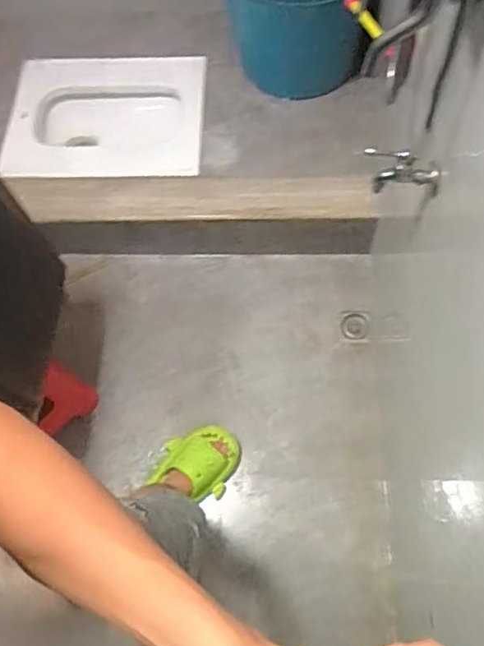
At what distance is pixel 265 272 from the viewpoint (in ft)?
5.273

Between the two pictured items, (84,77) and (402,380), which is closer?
(402,380)

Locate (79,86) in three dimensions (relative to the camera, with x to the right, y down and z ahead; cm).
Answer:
(-47.6, -69.5, 169.9)

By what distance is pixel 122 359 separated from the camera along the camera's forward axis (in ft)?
5.170

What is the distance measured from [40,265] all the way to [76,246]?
18.69 inches

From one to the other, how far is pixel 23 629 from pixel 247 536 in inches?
43.93

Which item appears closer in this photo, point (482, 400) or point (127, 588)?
point (127, 588)

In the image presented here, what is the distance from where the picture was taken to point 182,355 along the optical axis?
5.118 feet

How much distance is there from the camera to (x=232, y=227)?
1.512 meters

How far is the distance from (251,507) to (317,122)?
3.245 feet

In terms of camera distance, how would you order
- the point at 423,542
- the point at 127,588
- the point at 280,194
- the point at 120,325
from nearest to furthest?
the point at 127,588 < the point at 423,542 < the point at 280,194 < the point at 120,325

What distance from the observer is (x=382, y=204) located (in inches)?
55.49

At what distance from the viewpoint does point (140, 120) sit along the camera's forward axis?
1.657 metres

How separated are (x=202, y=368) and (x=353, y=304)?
440 mm

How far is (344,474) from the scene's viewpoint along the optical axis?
4.632ft

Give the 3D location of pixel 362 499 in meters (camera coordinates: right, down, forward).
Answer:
(0.288, 0.417, 1.383)

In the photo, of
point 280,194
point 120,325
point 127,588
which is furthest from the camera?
point 120,325

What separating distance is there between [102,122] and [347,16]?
75.5 centimetres

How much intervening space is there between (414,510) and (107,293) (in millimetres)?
975

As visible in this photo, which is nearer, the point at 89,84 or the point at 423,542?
the point at 423,542

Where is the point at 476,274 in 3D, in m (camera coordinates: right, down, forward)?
(0.594, -0.125, 1.443)

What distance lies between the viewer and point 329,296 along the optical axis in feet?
5.167

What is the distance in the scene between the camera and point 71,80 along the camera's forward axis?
1.691m
